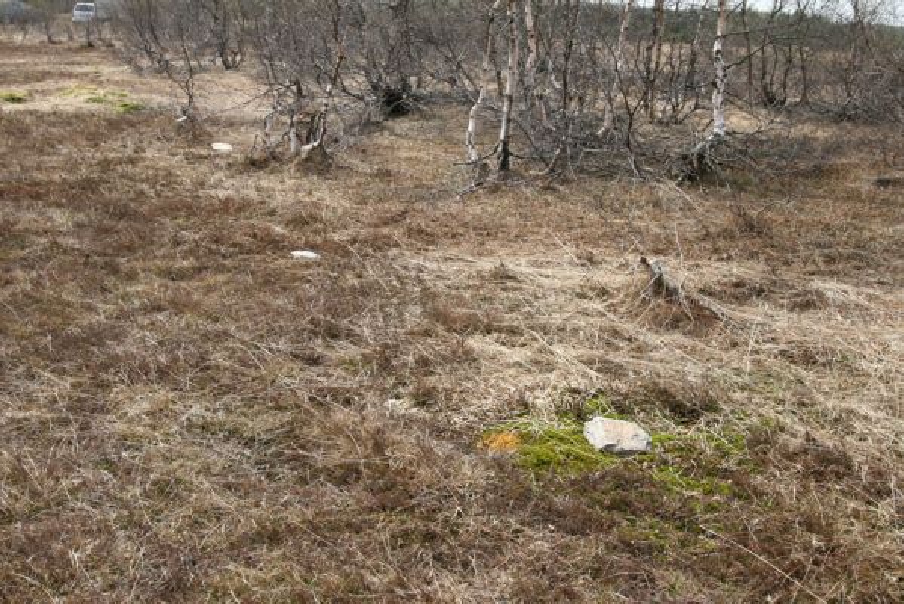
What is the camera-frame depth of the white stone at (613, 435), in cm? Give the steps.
Opposite edges: (582, 431), (651, 441)
Actual size across the view ≈ 32.8 cm
Apparent size = √((651 − 582)² + (441 − 431)²) = 70 px
Focal length ≈ 740 px
Depth = focal length × actual size / apparent size = 740 × 32.8 / 70 = 346.7 cm
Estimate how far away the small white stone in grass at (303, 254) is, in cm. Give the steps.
Opposite edges: (290, 253), (320, 256)
Actual size across the view ≈ 25.0 cm
Apparent size = √((320 − 290)² + (256 − 253)²) = 30 px
Depth = focal length × actual size / apparent size = 740 × 25.0 / 30 = 616.7 cm
